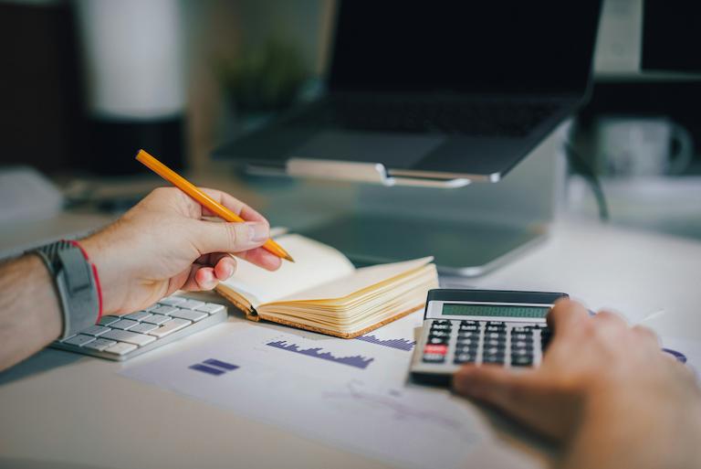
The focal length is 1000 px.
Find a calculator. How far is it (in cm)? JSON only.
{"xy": [480, 331], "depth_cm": 66.8}
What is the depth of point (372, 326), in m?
0.726
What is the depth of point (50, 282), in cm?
66.2
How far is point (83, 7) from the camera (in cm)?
128.5
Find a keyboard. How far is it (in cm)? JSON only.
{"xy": [428, 115], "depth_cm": 97.5}
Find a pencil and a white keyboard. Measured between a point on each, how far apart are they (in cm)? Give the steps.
Pencil: pixel (202, 197), depth: about 75.3 cm
White keyboard: pixel (144, 329), depth: about 70.8 cm
Difference in the image plane: about 10.1 cm
Depth difference = 75.3 - 70.8 = 4.5 cm
Total distance = sqrt(difference in the image plane^2 + depth difference^2) = sqrt(10.1^2 + 4.5^2) = 11.1 cm
